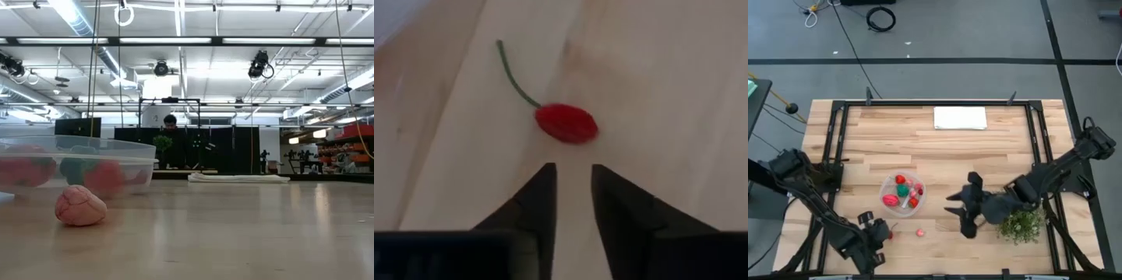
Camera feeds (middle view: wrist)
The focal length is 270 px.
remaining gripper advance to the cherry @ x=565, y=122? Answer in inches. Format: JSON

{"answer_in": 1.5}

